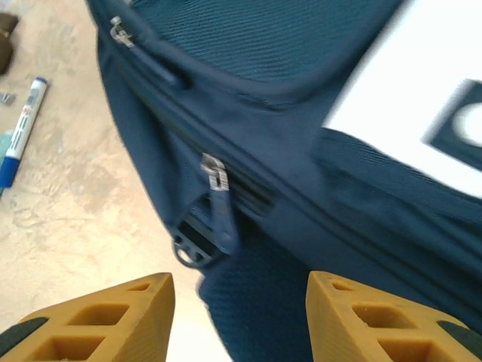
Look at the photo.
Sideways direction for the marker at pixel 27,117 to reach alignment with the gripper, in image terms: right.
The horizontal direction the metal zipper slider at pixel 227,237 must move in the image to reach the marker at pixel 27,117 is left.
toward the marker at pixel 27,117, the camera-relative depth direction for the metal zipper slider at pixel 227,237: farther
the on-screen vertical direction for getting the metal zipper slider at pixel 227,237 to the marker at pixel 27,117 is up
